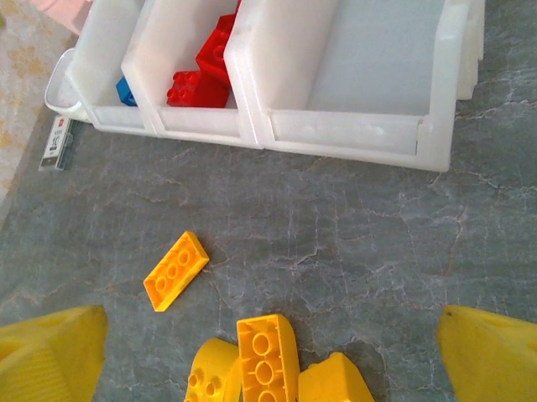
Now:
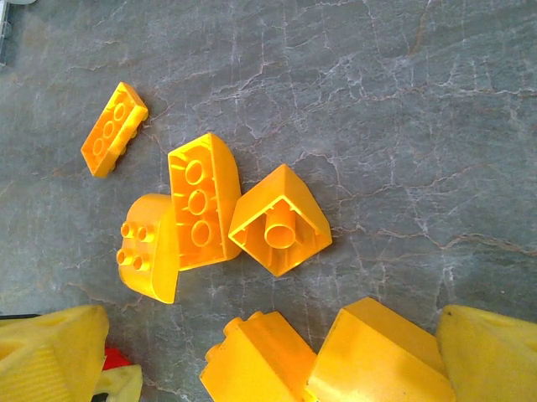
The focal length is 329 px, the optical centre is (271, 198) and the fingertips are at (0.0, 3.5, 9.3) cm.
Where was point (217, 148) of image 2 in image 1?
[282, 328]
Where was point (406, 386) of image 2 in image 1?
out of view
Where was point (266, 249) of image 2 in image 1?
out of view
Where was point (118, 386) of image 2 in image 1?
out of view
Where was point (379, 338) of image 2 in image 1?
out of view
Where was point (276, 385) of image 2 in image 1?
out of view
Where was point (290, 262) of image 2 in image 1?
out of view
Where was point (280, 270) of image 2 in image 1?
out of view
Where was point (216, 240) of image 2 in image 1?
out of view
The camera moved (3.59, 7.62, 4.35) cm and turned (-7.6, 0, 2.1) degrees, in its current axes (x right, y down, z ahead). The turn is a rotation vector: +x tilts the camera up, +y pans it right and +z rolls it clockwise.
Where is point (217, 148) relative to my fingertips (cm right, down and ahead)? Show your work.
Same point in image 1: (282, 328)
Lens distortion: small
Corrected for the turn = (282, 328) rotated by (7.6, 0, -2.1) degrees = (285, 279)
Disparity in y = 279 - 148 = 131 px
Pixels from centre = 279 - 198 = 81 px
Depth = (focal length · move down - pixels from centre · move ahead) / disparity = (329 · 7.62 - 81 · 4.35) / 131 = (2506.98 - 352.35) / 131 = 2154.63 / 131 = 16.4 cm
Right of the camera = (x - centre x) · depth / focal length = (217 - 271) · 16.4 / 329 = -2.7 cm
Down from the camera = (y - centre y) · depth / focal length = (148 - 198) · 16.4 / 329 = -2.5 cm
Offset = (right, down, depth) - fingertips = (-2.7, -2.5, 16.4) - (0.0, 3.5, 9.3) = (-2.7, -6.0, 7.1) cm
Would the fingertips close on that exact spot? no
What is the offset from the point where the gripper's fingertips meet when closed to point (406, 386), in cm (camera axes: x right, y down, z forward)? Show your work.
Same point in image 1: out of view, so can't triangulate
Depth ≈ 9.2 cm
Right of the camera = (x - centre x) · depth / focal length = (406 - 271) · 9.2 / 329 = 3.8 cm
Down from the camera = (y - centre y) · depth / focal length = (386 - 198) · 9.2 / 329 = 5.3 cm
Offset = (right, down, depth) - fingertips = (3.8, 5.3, 9.2) - (0.0, 3.5, 9.3) = (3.8, 1.8, -0.1) cm
Would the fingertips close on that exact spot? maybe
